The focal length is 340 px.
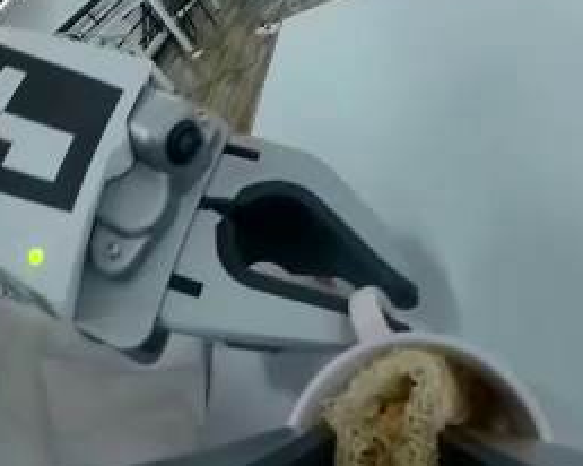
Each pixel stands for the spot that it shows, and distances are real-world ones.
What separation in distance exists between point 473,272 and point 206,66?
285.7 centimetres

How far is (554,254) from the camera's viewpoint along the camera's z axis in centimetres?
16.1

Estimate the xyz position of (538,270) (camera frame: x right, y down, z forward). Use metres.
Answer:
(0.142, 0.021, 0.162)

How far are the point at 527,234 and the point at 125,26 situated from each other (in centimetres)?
354.0

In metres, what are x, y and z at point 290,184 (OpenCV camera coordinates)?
(-0.001, -0.023, 0.160)

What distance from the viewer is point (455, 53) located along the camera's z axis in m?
0.295

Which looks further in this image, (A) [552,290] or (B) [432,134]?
(B) [432,134]

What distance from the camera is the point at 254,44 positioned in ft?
7.860

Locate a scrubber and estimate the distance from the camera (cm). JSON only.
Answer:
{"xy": [380, 419], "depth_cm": 10.0}

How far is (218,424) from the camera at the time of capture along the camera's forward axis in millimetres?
222

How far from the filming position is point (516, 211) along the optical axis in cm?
18.7

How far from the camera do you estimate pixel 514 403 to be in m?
0.087

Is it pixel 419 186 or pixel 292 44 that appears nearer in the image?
pixel 419 186

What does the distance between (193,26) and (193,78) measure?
1.233 m

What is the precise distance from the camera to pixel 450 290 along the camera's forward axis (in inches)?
7.29

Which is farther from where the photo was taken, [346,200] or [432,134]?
[432,134]

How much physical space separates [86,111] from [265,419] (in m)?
0.190

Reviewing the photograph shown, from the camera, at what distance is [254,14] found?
2791mm
